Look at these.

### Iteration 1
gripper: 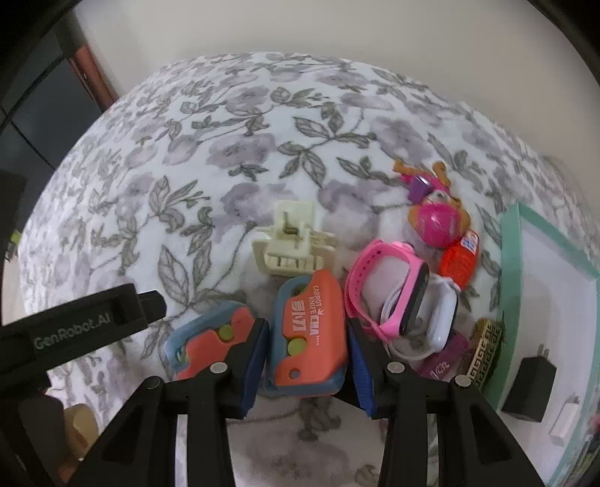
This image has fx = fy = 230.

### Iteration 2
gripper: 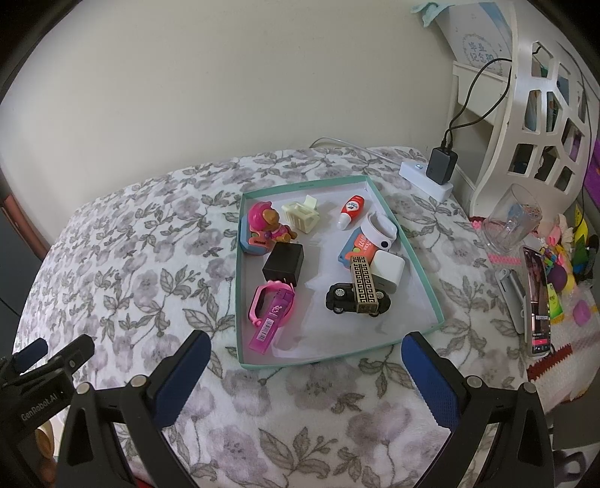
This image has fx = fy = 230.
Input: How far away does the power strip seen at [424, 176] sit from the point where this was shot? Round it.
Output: 39 centimeters
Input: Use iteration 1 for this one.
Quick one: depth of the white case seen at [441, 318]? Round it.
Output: 12 centimeters
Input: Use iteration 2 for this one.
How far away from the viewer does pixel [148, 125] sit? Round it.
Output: 46 centimeters
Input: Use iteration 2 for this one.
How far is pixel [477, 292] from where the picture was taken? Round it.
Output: 26 centimeters
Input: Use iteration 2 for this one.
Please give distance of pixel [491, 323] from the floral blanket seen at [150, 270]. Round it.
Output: 54 centimeters
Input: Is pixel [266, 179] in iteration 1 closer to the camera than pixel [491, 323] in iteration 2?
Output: yes
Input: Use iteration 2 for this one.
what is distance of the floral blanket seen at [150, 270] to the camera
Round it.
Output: 34 centimeters
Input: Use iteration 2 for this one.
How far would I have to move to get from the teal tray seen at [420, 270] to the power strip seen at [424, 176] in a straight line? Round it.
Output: 23 centimeters
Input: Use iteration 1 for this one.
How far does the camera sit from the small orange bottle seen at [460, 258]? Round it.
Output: 14 centimeters
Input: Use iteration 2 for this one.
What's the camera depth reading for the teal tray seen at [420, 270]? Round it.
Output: 27 centimeters
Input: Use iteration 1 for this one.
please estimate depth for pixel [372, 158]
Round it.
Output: 19 centimeters
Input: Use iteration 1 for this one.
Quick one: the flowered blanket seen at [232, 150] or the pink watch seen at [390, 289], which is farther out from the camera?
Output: the flowered blanket
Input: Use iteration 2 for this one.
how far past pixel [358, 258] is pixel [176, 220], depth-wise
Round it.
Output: 14 centimeters
